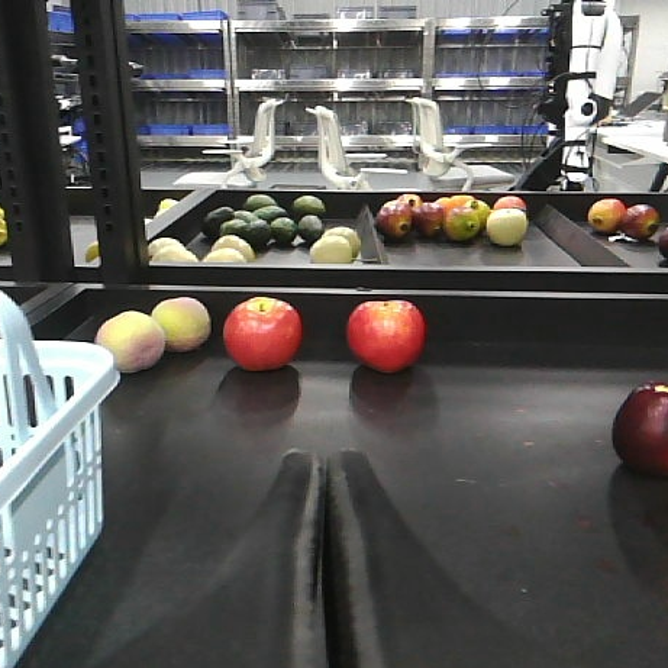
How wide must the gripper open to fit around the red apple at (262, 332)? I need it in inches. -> Somewhere near 3.8 in.
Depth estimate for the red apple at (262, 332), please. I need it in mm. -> It's 861 mm away.
